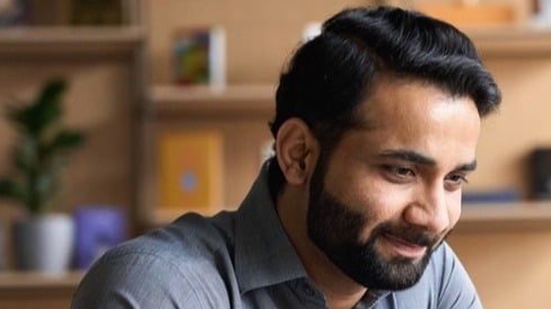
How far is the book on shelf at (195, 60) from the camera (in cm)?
489.1
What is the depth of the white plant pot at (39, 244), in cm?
478.5
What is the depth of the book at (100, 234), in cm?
485.2
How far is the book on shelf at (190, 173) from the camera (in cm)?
487.1
